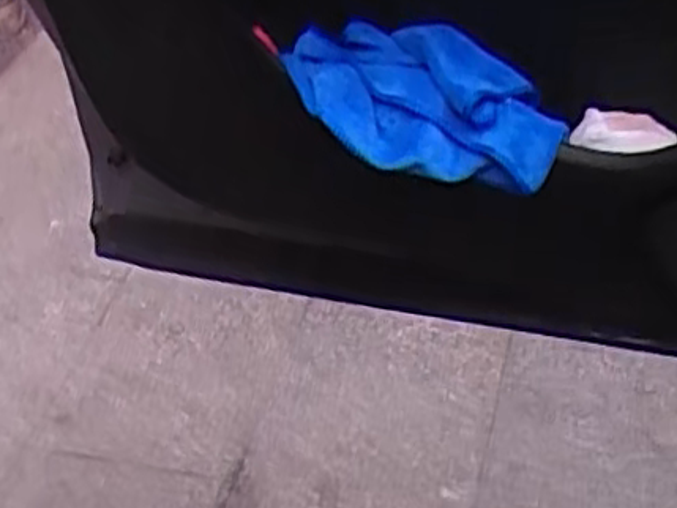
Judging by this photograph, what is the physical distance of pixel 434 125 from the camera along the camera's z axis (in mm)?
744

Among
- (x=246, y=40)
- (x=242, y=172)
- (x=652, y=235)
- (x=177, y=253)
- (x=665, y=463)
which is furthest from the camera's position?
(x=665, y=463)

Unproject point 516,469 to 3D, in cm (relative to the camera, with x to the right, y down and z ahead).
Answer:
(22.7, 27.4, 124.2)

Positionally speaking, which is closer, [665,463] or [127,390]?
[665,463]

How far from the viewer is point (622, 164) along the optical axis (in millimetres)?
720

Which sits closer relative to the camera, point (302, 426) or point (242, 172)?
point (242, 172)

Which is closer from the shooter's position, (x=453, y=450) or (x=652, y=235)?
(x=652, y=235)

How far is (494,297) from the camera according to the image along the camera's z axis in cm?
89.3

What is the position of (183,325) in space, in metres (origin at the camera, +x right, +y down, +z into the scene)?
(-0.232, 0.108, 1.507)

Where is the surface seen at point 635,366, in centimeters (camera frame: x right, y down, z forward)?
(41.4, 15.8, 135.1)

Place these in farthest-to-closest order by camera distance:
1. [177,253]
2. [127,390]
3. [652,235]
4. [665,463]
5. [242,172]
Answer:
[127,390], [665,463], [177,253], [242,172], [652,235]

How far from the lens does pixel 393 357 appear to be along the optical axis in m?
1.401

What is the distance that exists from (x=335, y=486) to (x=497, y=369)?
0.967 feet

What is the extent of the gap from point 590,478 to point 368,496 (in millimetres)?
282

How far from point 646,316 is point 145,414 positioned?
77.8 cm

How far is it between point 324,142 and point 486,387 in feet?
2.179

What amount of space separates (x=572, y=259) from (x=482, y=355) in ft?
2.135

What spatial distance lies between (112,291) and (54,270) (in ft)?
0.349

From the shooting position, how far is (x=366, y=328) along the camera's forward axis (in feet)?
4.761

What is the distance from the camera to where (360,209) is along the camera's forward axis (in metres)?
0.846

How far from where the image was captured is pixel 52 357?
1.480 m

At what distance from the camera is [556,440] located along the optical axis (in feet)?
4.153

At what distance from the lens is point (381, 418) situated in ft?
4.311
